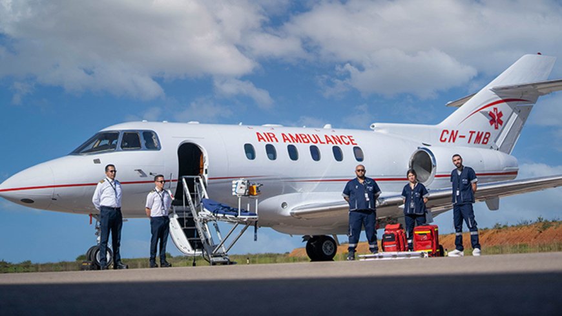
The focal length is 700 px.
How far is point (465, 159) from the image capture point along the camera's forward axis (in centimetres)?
2081

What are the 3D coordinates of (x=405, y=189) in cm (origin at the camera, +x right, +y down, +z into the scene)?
(259, 66, 1465)

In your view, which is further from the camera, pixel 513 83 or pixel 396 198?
pixel 513 83

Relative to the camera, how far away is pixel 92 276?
902cm

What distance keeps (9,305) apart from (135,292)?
3.53 ft

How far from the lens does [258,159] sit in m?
17.8

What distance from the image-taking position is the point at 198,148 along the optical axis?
18.0 meters

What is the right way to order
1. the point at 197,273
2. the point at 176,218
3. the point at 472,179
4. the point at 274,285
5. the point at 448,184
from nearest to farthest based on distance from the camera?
the point at 274,285 < the point at 197,273 < the point at 472,179 < the point at 176,218 < the point at 448,184

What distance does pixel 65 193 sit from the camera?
15086 millimetres

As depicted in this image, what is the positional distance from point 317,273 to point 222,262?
7747 millimetres

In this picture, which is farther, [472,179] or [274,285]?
[472,179]

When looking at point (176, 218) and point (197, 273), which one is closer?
point (197, 273)

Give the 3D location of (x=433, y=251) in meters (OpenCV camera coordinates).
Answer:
(2.92, 1.78, 13.46)

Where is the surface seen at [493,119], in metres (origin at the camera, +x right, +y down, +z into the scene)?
(6.96, -1.25, 23.00)

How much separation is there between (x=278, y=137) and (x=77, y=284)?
1184 cm

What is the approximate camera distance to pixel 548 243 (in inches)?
1080

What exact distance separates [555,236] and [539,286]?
28713 mm

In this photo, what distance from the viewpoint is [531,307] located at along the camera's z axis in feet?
12.4

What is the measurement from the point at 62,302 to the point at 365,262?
5.93m

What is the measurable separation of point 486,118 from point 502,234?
13580 mm

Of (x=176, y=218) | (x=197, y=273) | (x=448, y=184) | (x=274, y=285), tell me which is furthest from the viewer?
(x=448, y=184)

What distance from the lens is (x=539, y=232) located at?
1307 inches

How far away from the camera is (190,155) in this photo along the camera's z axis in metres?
18.3
